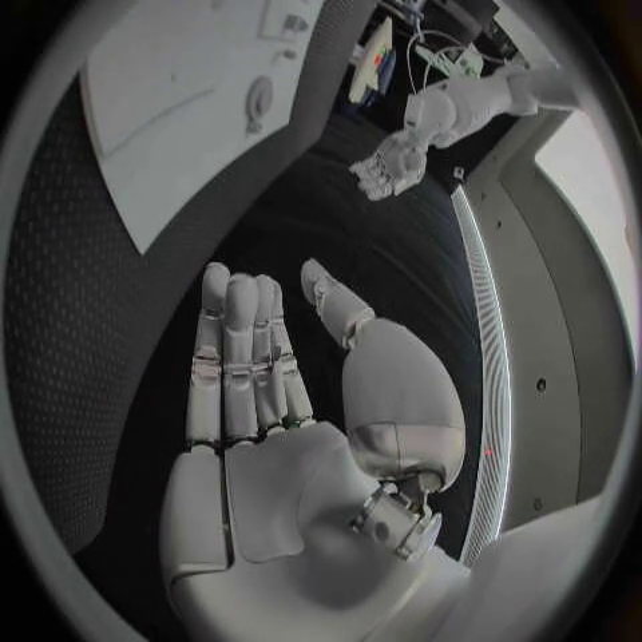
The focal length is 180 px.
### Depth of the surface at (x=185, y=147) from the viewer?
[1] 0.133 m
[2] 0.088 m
1

